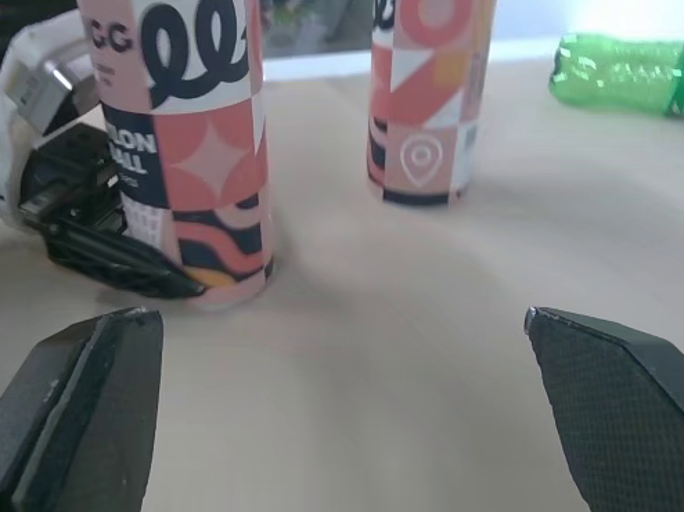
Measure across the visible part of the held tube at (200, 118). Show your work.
Real span ≈ 6.4 cm
Edge pixels: (106, 123), (265, 115)
Apparent span = √((265 − 106)² + (123 − 115)²) = 159 px
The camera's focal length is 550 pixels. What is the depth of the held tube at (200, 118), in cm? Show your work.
Depth = focal length × real span ÷ apparent span = 550 × 6.4 ÷ 159 = 22.1 cm
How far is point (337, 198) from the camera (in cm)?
35.1
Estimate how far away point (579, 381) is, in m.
0.09
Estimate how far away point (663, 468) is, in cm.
6.6
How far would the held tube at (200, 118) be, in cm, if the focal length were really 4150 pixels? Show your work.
Depth = focal length × real span ÷ apparent span = 4150 × 6.4 ÷ 159 = 167.0 cm
